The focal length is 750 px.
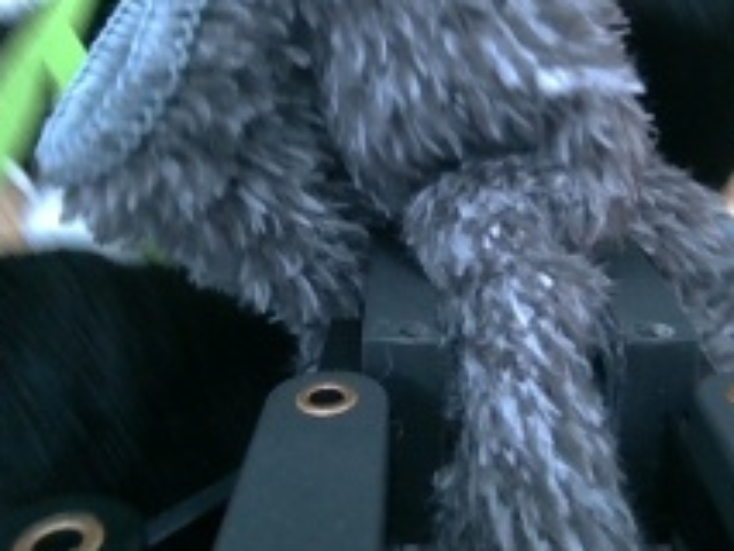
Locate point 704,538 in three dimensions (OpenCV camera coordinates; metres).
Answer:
(0.032, 0.025, 0.068)

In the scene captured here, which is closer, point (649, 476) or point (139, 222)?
point (649, 476)

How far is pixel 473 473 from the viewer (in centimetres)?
7.6

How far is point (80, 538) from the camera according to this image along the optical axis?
0.206ft

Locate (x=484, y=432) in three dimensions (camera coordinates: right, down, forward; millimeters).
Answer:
(12, 16, 76)

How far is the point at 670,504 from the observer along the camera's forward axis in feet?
0.25

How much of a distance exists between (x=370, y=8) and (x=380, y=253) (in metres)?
0.03

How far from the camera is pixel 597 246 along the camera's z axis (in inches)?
3.56

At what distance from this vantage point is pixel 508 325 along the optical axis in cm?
7.9

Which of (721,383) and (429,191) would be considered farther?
(429,191)

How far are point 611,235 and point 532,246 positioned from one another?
0.01 meters

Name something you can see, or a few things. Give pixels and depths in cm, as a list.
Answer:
- grey cloth [398,49]: 9.2 cm

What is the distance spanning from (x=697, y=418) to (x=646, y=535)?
15mm

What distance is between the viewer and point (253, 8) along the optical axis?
92 millimetres

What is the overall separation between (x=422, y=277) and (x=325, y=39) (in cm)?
3.2

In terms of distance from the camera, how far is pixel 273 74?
0.315 ft

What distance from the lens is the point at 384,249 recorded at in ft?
0.32
